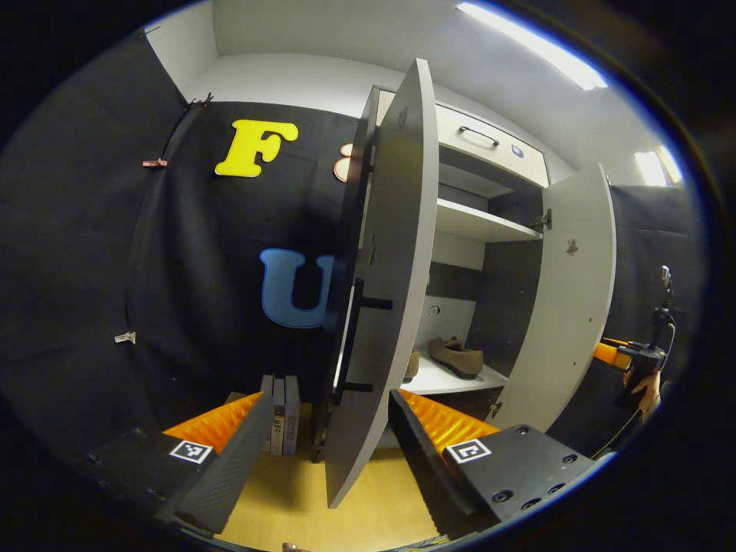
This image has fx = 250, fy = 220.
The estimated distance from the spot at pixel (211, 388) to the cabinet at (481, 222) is 118.3 cm.
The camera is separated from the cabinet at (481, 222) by 55.6 cm.
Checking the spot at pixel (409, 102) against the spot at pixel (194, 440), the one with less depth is the spot at pixel (194, 440).
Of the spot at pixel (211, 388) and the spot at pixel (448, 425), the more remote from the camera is the spot at pixel (211, 388).
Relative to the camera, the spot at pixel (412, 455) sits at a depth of 8.2 cm.
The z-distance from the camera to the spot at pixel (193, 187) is 69.4 cm.
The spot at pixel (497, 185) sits 63.7 cm from the camera.
